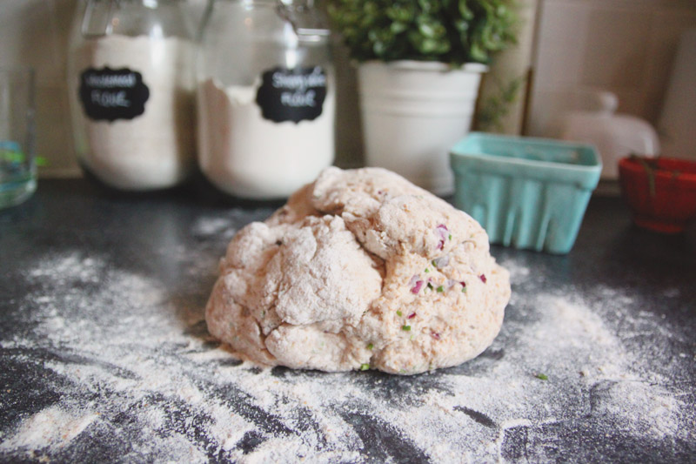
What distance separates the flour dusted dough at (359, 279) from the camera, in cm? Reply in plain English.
The flour dusted dough at (359, 279) lies at roughly 43 cm from the camera.
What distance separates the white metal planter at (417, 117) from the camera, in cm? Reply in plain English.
The white metal planter at (417, 117) lies at roughly 70 cm from the camera.
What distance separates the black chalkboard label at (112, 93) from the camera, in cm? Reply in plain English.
The black chalkboard label at (112, 93) lies at roughly 65 cm from the camera.
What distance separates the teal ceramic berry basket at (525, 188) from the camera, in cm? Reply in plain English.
The teal ceramic berry basket at (525, 188) lies at roughly 59 cm from the camera.
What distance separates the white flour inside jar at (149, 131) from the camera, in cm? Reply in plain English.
The white flour inside jar at (149, 131) lies at roughly 67 cm from the camera.
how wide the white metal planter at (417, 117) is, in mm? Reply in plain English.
For the white metal planter at (417, 117), the width is 128 mm.
